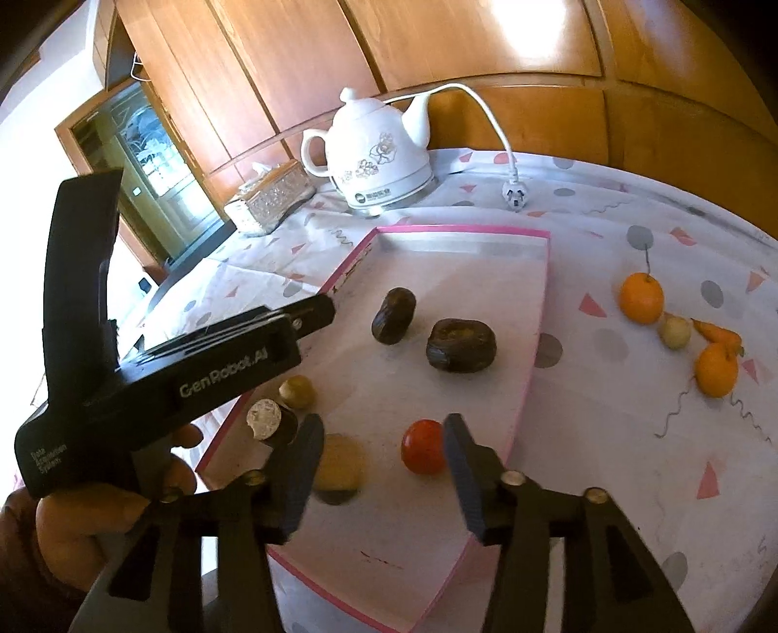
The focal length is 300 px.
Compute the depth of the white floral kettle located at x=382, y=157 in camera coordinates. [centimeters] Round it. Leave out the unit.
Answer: 34
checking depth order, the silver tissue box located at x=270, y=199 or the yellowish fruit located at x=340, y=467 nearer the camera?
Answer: yellowish fruit
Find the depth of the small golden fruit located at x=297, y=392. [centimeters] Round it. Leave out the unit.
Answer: 21
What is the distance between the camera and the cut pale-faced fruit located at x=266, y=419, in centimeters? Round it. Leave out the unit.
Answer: 20
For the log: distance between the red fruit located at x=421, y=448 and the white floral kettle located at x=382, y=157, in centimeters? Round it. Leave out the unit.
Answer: 35
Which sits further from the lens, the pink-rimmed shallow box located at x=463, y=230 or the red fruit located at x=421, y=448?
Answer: pink-rimmed shallow box
